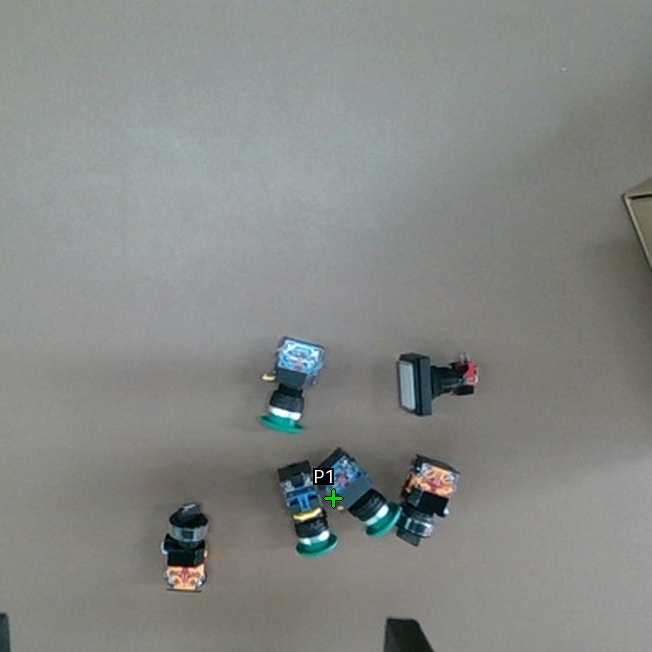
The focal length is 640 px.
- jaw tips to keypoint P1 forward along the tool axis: 39.9 cm.
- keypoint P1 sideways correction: 9.3 cm right.
